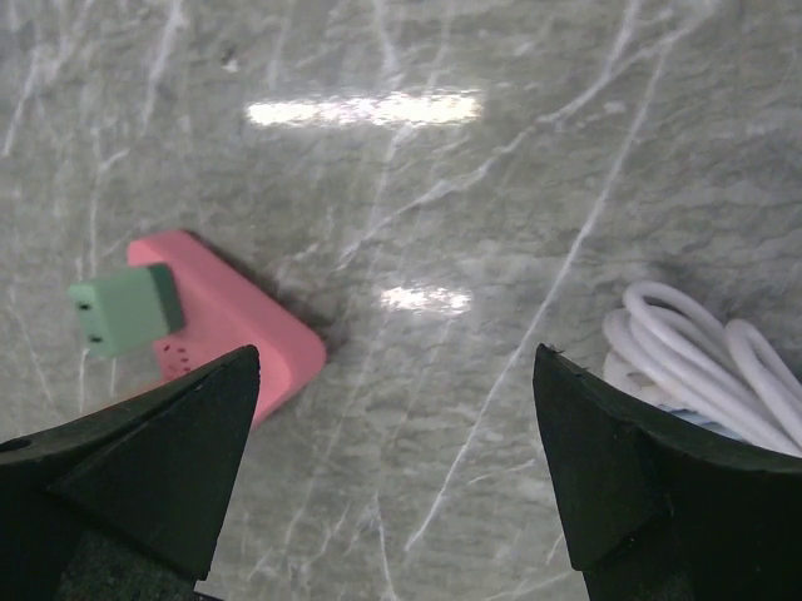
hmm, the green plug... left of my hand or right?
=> left
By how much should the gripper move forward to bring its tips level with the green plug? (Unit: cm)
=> approx. 7.7 centimetres
